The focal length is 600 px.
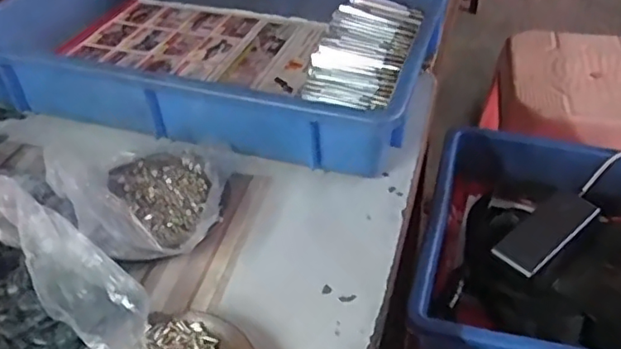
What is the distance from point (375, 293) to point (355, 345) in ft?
0.142

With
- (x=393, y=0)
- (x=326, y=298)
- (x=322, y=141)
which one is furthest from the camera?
(x=393, y=0)

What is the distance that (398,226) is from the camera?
1.524 ft

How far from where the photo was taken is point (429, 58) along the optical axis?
0.659 meters

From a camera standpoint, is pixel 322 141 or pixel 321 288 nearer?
pixel 321 288

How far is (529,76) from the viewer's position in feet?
3.000

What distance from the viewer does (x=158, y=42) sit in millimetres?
692

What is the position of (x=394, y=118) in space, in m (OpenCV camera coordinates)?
(0.064, -0.043, 0.447)

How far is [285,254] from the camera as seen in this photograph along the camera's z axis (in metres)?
0.447

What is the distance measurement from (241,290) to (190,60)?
32.8 cm

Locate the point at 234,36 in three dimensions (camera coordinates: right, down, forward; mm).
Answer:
(-89, -164, 702)

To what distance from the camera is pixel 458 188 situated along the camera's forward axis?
707mm

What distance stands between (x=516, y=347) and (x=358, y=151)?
20.2cm

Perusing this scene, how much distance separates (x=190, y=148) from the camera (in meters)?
0.518

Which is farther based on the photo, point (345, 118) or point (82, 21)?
point (82, 21)

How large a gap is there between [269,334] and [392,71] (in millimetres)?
288

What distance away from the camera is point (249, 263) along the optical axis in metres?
0.438

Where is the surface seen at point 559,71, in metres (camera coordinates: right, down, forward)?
(0.415, -0.172, 0.961)

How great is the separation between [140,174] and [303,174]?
134 millimetres

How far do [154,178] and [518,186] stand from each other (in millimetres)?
433

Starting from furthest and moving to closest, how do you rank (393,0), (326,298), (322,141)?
(393,0)
(322,141)
(326,298)

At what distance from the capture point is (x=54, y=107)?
57.8 centimetres
